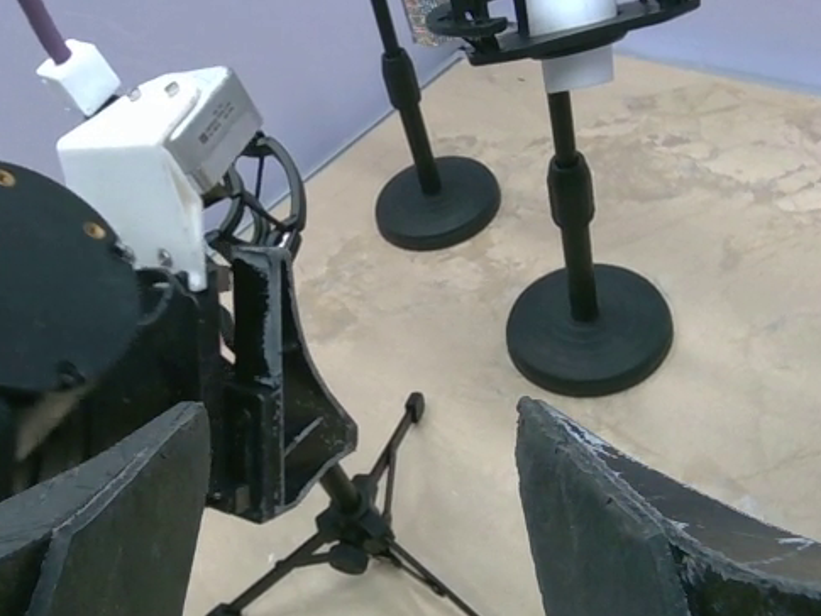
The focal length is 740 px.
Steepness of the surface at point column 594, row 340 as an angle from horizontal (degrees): 5 deg
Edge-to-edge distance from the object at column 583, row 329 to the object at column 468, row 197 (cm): 9.2cm
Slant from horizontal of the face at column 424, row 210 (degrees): 5 deg
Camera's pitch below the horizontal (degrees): 45 deg
